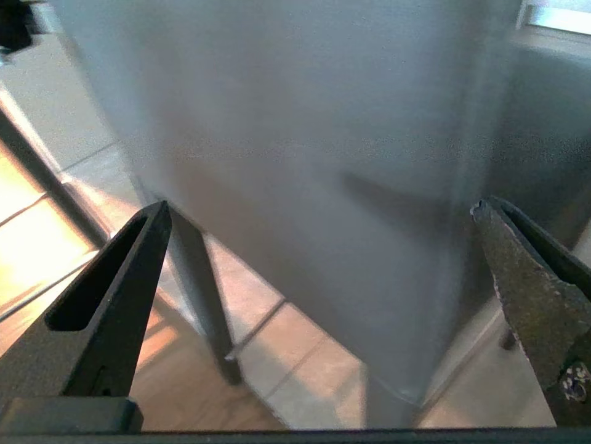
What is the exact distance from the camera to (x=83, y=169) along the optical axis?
1350mm

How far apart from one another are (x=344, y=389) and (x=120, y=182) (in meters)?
0.957

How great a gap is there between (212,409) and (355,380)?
0.932ft

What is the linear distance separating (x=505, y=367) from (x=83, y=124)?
1.530 metres

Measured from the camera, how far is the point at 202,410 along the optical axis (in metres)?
0.767

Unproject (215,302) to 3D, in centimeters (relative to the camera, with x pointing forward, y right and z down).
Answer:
(64.0, -12.9, 13.0)

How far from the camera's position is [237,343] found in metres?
0.851

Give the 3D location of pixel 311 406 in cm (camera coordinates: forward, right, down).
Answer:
(75.0, 3.0, 35.0)

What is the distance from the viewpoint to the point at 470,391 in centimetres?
74.1

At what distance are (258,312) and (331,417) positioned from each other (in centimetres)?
28.3

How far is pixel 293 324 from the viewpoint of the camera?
886mm

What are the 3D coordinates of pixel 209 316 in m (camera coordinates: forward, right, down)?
(0.647, -0.140, 0.153)

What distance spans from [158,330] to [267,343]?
0.843 ft

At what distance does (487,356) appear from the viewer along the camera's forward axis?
78.7cm

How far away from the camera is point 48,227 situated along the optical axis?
1188 millimetres

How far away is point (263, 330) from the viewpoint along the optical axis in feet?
2.892

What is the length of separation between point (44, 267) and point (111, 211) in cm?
23.5

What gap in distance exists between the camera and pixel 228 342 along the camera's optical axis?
0.720m
